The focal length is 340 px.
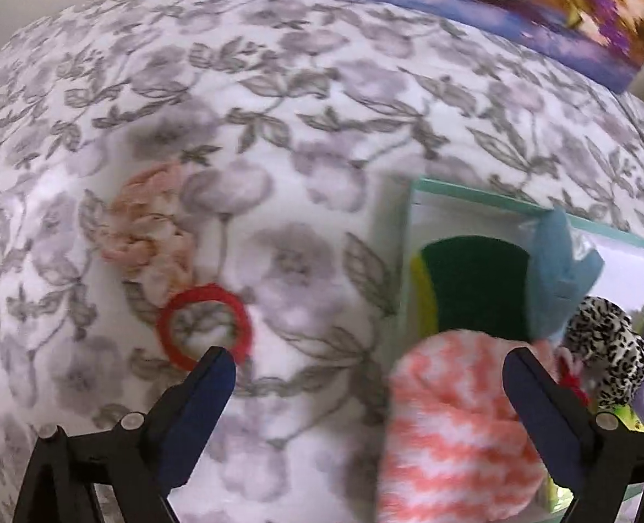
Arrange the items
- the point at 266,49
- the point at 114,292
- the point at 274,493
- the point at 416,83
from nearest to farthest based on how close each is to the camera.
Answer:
the point at 274,493, the point at 114,292, the point at 416,83, the point at 266,49

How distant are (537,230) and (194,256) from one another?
0.232 meters

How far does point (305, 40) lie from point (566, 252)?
0.286m

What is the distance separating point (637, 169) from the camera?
252mm

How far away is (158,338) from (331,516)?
0.147 metres

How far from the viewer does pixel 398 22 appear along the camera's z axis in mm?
290

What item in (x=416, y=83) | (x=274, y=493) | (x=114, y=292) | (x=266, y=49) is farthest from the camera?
(x=266, y=49)

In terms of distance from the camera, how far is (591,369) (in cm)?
16.6

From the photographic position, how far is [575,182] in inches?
9.45

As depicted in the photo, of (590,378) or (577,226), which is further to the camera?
(577,226)

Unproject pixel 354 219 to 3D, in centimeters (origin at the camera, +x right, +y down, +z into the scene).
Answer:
(2.1, -2.7, 22.0)

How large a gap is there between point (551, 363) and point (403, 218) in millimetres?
132

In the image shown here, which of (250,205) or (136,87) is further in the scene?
(136,87)

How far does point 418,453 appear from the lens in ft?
0.407

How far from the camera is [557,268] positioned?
151 millimetres

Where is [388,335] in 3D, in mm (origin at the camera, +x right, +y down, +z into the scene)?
(40, 45, 199)

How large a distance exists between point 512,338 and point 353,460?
11.8cm

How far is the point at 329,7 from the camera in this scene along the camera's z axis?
295mm

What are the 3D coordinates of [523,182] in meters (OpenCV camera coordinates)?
(0.163, -0.065, 0.236)

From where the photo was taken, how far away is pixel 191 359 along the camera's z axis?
17.6 cm

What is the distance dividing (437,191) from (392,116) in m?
0.086

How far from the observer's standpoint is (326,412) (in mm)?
185
